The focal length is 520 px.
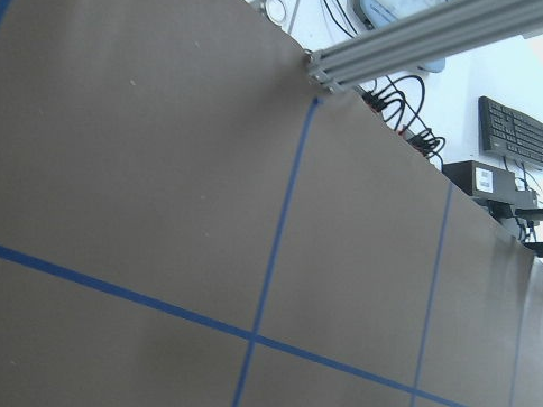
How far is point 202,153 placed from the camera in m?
0.603

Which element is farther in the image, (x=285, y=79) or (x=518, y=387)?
(x=518, y=387)

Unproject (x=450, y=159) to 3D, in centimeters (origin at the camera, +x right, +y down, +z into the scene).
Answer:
(41.0, -9.9, 122.5)

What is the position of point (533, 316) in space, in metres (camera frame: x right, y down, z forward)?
(0.622, 0.270, 1.257)

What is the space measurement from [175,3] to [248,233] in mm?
278

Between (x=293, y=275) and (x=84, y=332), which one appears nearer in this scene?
(x=84, y=332)

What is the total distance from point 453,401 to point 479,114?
0.724 m

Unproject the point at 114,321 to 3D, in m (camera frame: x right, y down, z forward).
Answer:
(-0.157, 0.118, 0.511)

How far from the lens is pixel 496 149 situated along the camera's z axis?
4.408 feet

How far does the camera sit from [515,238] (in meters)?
1.202

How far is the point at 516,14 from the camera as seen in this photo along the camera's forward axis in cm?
55.7

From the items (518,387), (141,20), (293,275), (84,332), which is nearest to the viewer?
(84,332)

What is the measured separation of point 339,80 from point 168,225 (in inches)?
12.96

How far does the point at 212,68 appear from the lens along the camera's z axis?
0.623m

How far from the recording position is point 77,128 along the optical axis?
1.644 feet

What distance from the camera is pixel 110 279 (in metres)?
0.511

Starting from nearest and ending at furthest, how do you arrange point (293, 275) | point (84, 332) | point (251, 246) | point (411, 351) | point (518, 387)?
point (84, 332) → point (251, 246) → point (293, 275) → point (411, 351) → point (518, 387)

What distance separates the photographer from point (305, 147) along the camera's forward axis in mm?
727

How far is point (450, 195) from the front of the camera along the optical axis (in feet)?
3.297

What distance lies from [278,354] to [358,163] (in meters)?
0.319

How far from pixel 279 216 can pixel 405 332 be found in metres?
0.347

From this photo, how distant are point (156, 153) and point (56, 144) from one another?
10.9 centimetres

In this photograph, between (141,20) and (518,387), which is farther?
(518,387)
